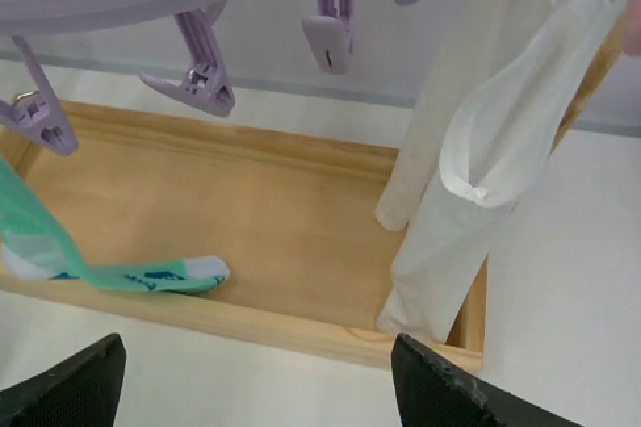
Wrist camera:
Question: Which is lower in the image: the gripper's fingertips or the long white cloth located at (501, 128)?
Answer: The gripper's fingertips.

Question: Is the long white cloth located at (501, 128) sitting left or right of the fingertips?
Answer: Right.

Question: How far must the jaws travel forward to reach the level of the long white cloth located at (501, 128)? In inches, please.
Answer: 4.5in.

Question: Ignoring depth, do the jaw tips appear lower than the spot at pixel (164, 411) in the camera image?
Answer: No.

